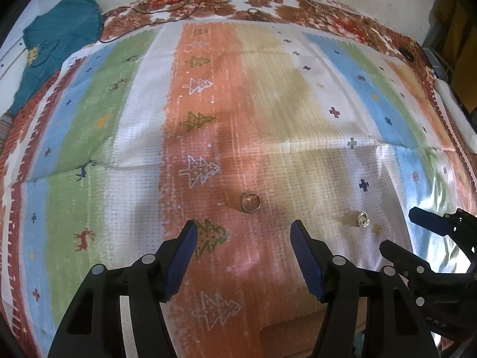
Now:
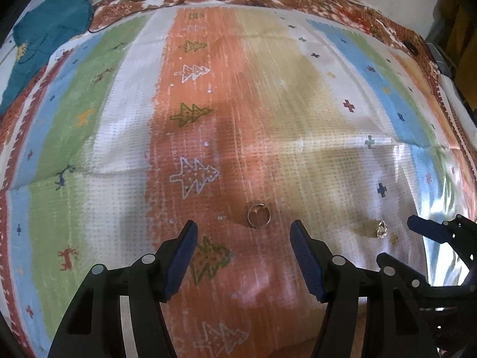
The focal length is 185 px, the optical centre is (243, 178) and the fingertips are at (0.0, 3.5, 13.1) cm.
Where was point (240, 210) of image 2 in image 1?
[236, 198]
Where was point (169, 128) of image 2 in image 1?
[178, 132]
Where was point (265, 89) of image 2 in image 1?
[260, 100]
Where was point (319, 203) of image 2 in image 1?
[303, 194]
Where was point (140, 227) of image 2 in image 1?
[153, 211]
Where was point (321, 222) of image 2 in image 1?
[305, 210]
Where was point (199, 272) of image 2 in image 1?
[200, 248]
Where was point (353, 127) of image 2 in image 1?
[337, 131]
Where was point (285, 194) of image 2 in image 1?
[274, 186]
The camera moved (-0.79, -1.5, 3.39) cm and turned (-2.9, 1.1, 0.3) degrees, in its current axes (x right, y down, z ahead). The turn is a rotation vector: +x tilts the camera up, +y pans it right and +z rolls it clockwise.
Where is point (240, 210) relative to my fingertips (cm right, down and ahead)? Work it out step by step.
Same point in image 1: (236, 198)
Lens distortion: small
With the camera's turn undone = (236, 198) rotated by (2.9, -1.1, -0.3) degrees = (233, 189)
Parallax in y = 189 − 210 = -21 px
Pixels from centre = 189 − 178 = 11 px
Depth = (focal length × move down − pixels from centre × move ahead) ÷ parallax = (185 × (-1.5) − 11 × 3.39) ÷ (-21) = (-277.5 − 37.29) ÷ (-21) = -314.79 ÷ (-21) = 15.0 cm
Right of the camera = (x − centre x) × depth ÷ focal length = (240 − 243) × 15.0 ÷ 185 = -0.2 cm
Down from the camera = (y − centre y) × depth ÷ focal length = (210 − 178) × 15.0 ÷ 185 = 2.6 cm
Offset = (right, down, depth) − fingertips = (-0.2, 2.6, 15.0) − (0.0, 3.5, 13.1) = (-0.2, -0.9, 1.9) cm
Between the fingers? no
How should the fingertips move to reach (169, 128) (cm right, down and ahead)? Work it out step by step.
Same point in image 1: (178, 132)
Lens distortion: small
With the camera's turn undone = (178, 132) rotated by (2.9, -1.1, -0.3) degrees = (173, 122)
Parallax in y = 122 − 128 = -6 px, too small to triangulate
Depth ≈ 15.8 cm
Right of the camera ≈ -6.9 cm
Down from the camera ≈ -4.6 cm
Offset = (right, down, depth) − fingertips = (-6.9, -4.6, 15.8) − (0.0, 3.5, 13.1) = (-6.9, -8.1, 2.7) cm
Between the fingers? no
